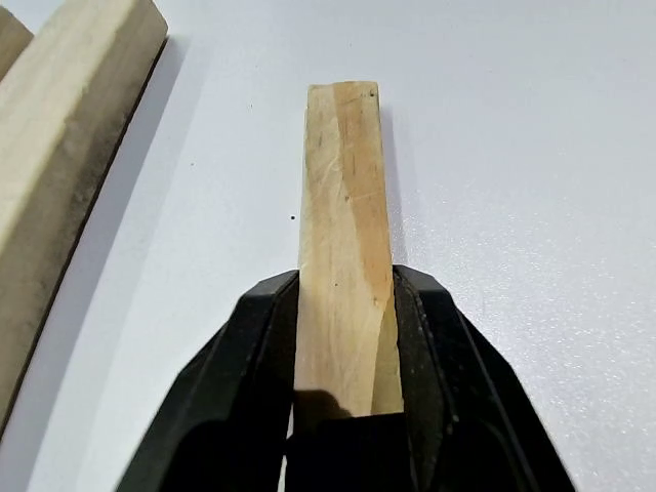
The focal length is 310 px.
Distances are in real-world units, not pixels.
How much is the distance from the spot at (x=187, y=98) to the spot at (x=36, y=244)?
3.9 inches
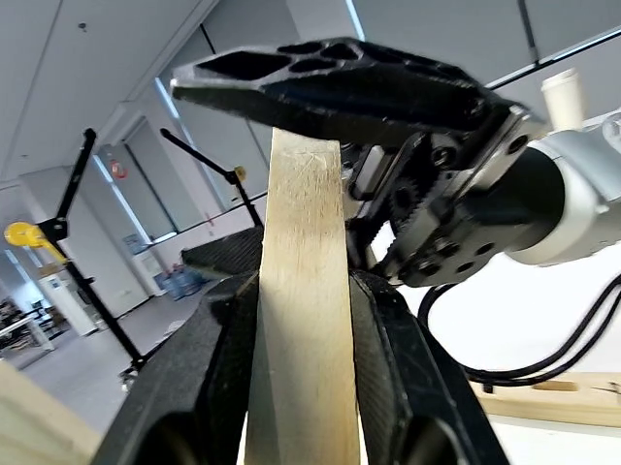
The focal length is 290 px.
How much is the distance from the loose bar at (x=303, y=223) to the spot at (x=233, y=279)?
1.2 inches
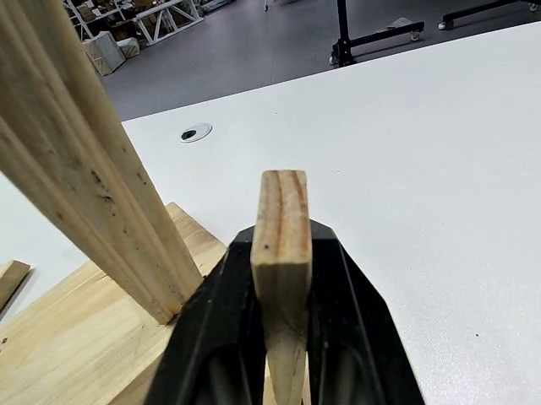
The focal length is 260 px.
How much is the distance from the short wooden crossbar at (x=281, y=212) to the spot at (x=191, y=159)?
12.0 inches
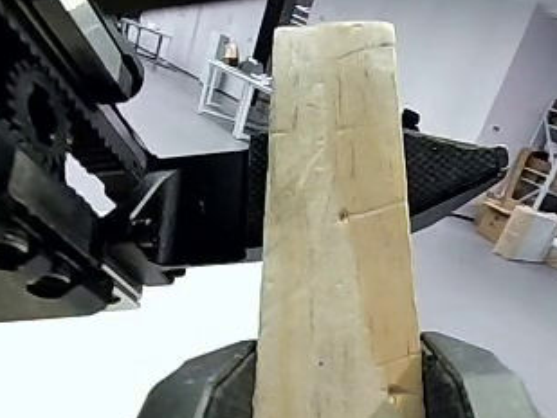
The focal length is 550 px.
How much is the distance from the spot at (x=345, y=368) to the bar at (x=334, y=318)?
0.4 inches
